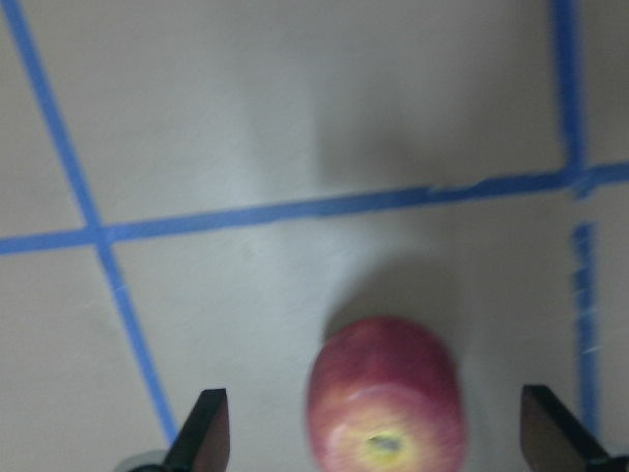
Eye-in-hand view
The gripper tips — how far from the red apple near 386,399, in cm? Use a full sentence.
From the end effector fingertips to the red apple near 386,399 it is 3.9 cm.
